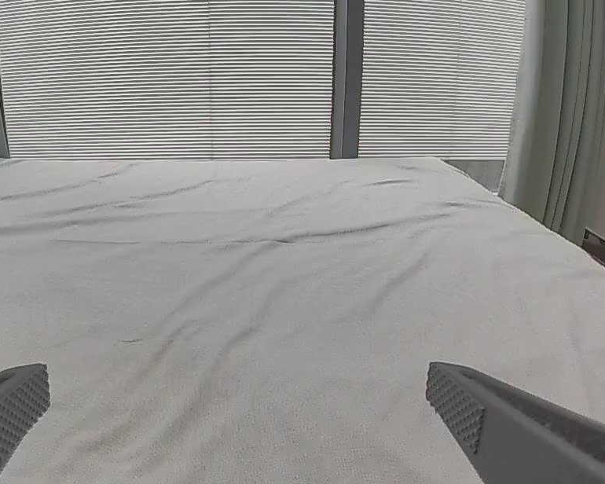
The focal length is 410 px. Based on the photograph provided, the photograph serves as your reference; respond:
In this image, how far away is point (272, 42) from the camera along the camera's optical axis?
1.428 meters

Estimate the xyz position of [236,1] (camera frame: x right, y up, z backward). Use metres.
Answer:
(-0.228, 0.896, -1.335)

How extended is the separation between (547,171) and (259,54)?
126.3cm

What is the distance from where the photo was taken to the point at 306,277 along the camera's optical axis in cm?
73.2

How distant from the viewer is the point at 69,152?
1.440m

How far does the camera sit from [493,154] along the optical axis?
5.380ft

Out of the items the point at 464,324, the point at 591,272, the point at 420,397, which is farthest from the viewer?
the point at 591,272

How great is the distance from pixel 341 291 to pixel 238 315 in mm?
183

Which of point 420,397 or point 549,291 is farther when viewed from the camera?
point 549,291

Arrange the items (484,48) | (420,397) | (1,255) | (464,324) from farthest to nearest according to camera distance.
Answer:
(484,48) → (1,255) → (464,324) → (420,397)

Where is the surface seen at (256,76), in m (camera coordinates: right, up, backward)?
(-0.168, 0.634, -1.473)

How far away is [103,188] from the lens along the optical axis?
107.8 cm

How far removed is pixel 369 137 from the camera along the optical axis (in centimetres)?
153.7

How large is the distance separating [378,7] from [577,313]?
3.973 feet

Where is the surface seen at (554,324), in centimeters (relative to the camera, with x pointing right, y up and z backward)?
(40.0, -14.0, -61.2)

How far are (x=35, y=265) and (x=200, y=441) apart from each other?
0.502 m

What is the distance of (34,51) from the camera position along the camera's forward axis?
4.108 ft

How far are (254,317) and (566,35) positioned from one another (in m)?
1.599

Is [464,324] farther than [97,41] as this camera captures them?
No

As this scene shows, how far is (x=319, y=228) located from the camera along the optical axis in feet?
3.041

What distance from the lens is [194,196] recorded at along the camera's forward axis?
107.6 cm

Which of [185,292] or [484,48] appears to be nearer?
[185,292]

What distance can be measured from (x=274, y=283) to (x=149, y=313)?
0.218 metres
